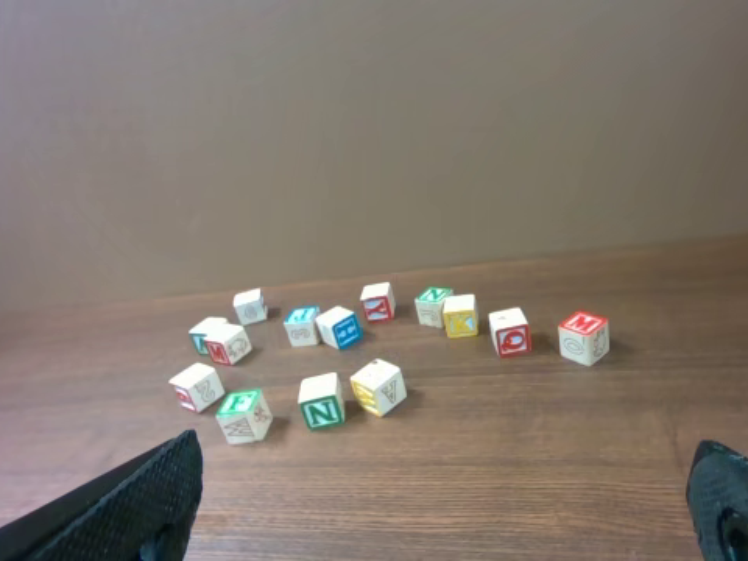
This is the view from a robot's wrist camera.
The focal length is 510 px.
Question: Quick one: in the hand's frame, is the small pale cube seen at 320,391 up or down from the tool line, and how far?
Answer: Move 6.7in down.

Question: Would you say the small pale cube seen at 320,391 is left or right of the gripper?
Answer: I'm going with left.

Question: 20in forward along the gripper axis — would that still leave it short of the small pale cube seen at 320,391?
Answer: No

